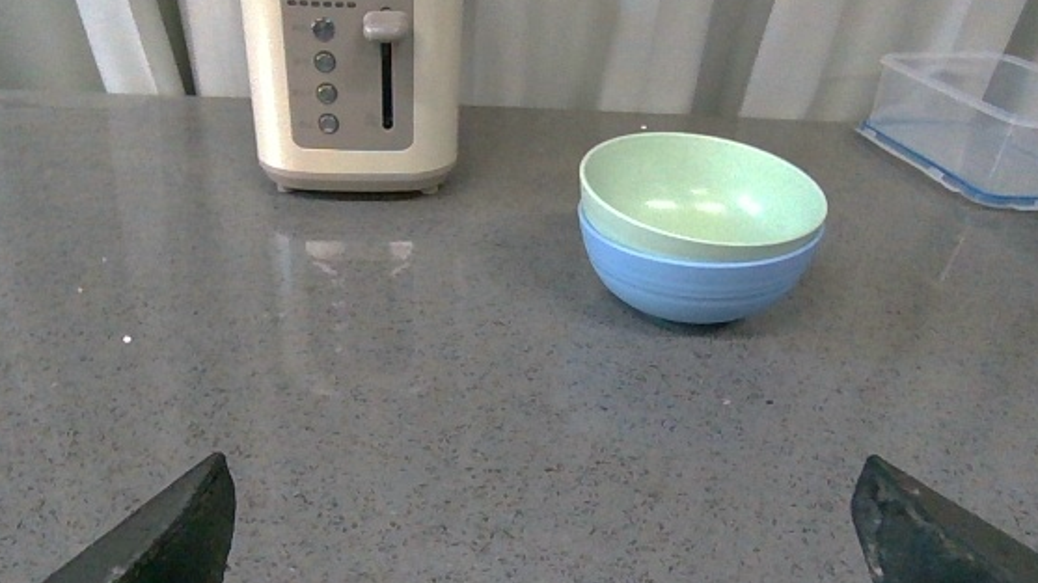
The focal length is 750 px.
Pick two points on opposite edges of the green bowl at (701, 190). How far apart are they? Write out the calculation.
Real size: about 14.1 cm
Opposite edges: (582, 196), (824, 196)
Apparent size = 824 - 582 = 242 px
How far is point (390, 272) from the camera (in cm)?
46.9
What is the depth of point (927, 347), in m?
0.424
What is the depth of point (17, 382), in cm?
36.3
